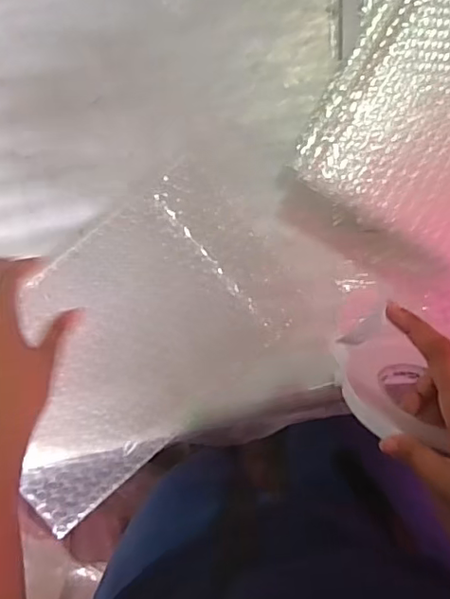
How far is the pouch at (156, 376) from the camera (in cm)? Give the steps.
Edge pixels: (251, 196), (54, 535)
True size ≈ 35.1 cm
Size in pixels = √((251 - 54)² + (535 - 196)²) = 392 px
Focal length ≈ 580 px
Depth = focal length × true size / size in pixels = 580 × 35.1 / 392 = 51.9 cm
